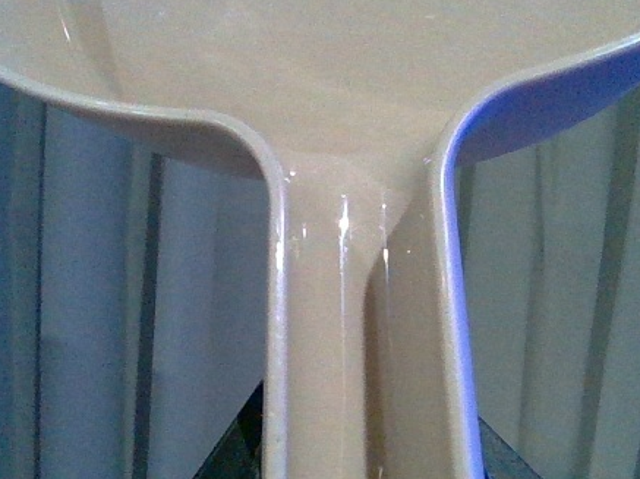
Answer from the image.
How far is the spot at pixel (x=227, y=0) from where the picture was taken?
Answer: approx. 188 mm
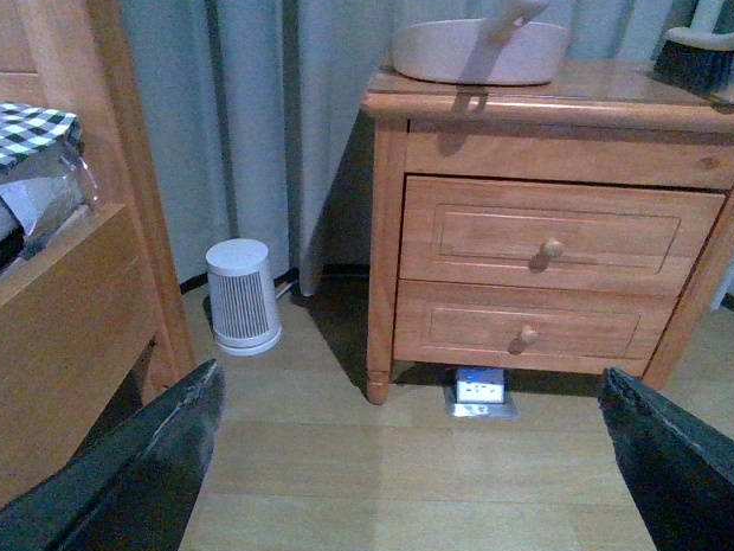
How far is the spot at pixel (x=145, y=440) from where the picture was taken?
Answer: approx. 75 mm
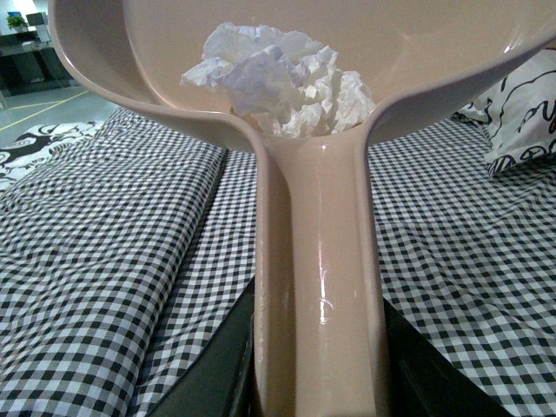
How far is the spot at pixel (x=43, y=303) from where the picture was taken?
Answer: approx. 467 mm
